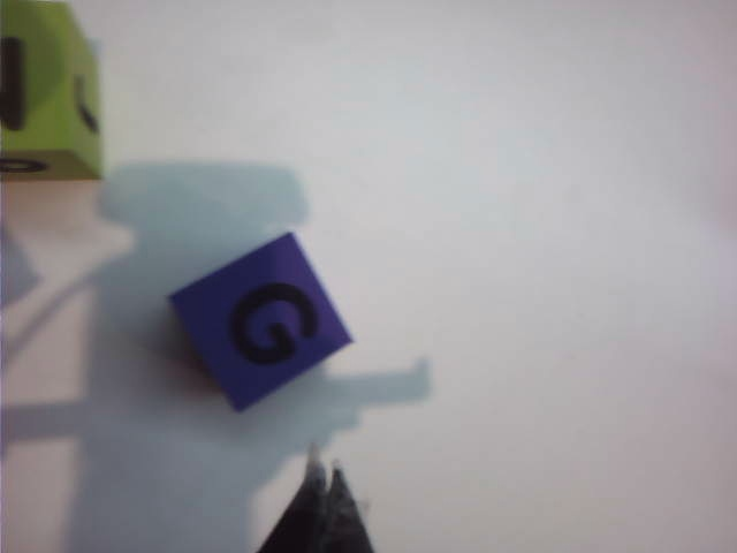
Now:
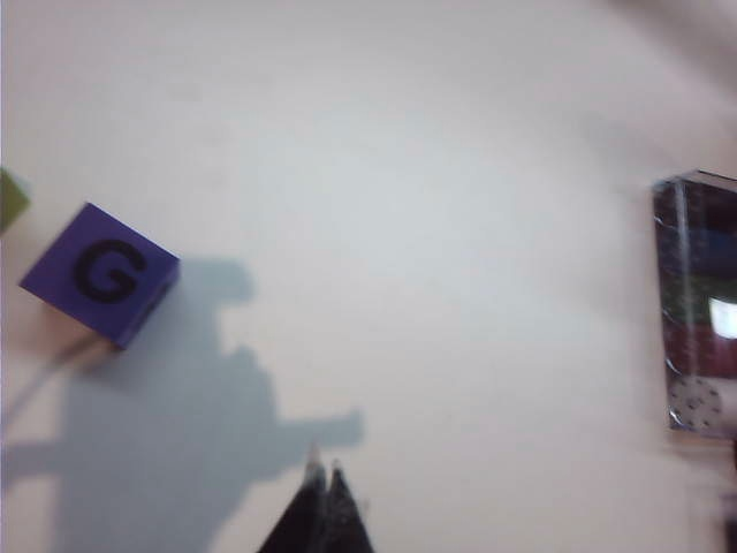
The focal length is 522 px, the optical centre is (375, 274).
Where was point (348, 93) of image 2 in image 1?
out of view
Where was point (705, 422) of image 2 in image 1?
out of view
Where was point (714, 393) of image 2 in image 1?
out of view
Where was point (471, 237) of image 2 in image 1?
[622, 136]
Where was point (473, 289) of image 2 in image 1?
[618, 204]
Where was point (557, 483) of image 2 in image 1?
[689, 445]
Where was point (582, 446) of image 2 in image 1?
[722, 405]
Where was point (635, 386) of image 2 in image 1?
out of view
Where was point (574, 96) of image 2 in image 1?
out of view
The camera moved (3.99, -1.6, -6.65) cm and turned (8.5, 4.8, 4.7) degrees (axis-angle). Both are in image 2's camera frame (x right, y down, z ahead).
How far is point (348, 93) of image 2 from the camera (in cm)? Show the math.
Same point in image 1: out of view, so can't triangulate
Depth ≈ 37.6 cm
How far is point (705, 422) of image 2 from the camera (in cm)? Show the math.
Same point in image 1: out of view, so can't triangulate
Depth ≈ 40.2 cm
